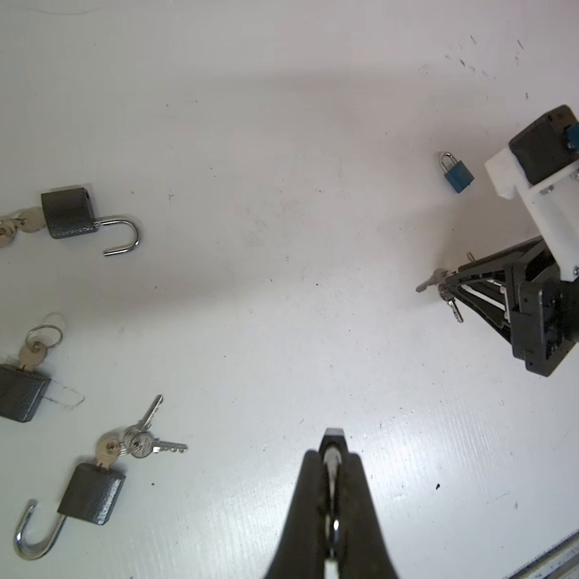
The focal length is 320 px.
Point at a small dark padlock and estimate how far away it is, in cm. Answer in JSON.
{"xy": [70, 220], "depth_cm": 24.1}
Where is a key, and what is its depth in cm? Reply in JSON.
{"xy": [108, 453], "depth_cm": 23.1}
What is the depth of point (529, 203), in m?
0.20
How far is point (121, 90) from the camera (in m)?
0.28
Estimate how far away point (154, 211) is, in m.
0.27
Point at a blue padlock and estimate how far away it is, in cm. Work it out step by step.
Location: (459, 175)
Opposite edges: (441, 153), (466, 187)
Span in the image = √((466 − 441)² + (187 − 153)²) = 42 px
Real span ≈ 4.5 cm
Depth = focal length × real span ÷ span in the image = 320 × 4.5 ÷ 42 = 34.3 cm
